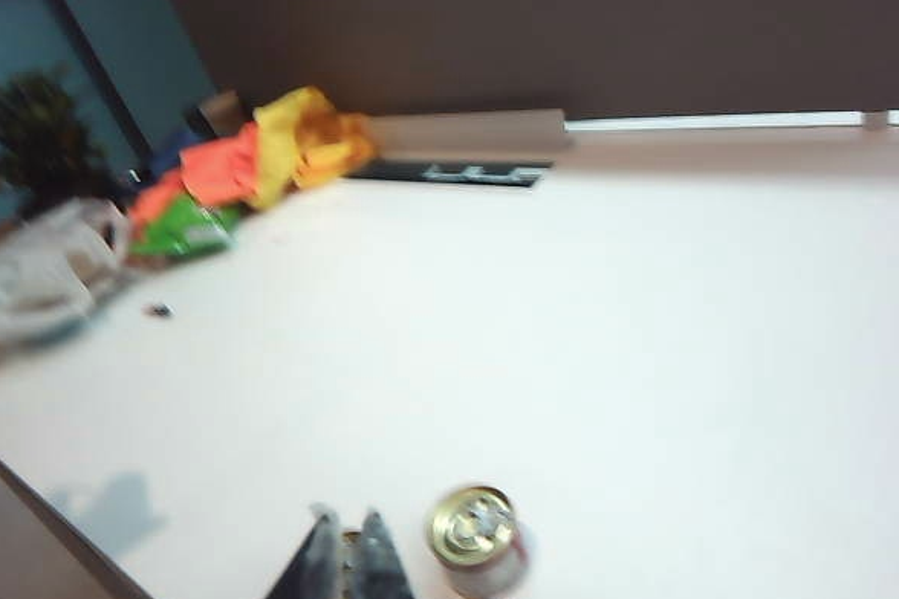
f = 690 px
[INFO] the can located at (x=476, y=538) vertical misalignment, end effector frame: Down by 27.1 cm
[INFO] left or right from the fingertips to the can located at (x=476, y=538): Right
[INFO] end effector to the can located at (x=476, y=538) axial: 19.7 cm
